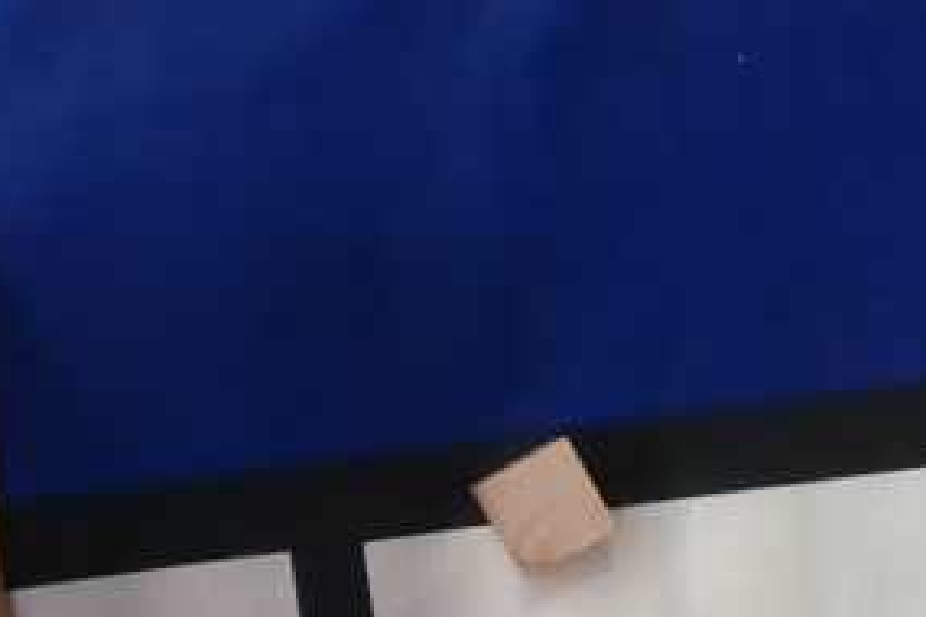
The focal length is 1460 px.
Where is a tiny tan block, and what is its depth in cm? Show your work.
Location: (540, 501)
Opposite edges: (500, 534), (593, 481)
Size in pixels = √((593 − 500)² + (534 − 481)²) = 107 px
Actual size ≈ 2.9 cm
Distance from the camera = focal length × actual size ÷ size in pixels = 1460 × 2.9 ÷ 107 = 39.6 cm
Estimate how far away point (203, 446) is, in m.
0.424
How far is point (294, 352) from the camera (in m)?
0.425
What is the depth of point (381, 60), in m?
0.425
